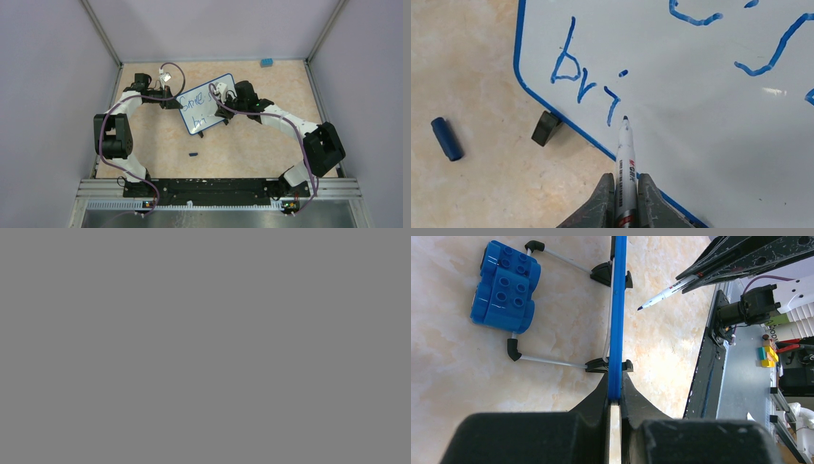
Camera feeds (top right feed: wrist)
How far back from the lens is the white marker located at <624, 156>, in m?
I'd say 0.153 metres.
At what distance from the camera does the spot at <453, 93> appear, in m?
I'd say 0.314 metres.
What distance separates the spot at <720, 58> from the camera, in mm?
167 millimetres.
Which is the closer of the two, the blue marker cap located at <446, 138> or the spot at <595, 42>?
the spot at <595, 42>
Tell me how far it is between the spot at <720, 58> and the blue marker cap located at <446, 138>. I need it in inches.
Estimated: 9.9 inches.
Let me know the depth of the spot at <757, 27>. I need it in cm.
Roughly 14.9 centimetres from the viewpoint.
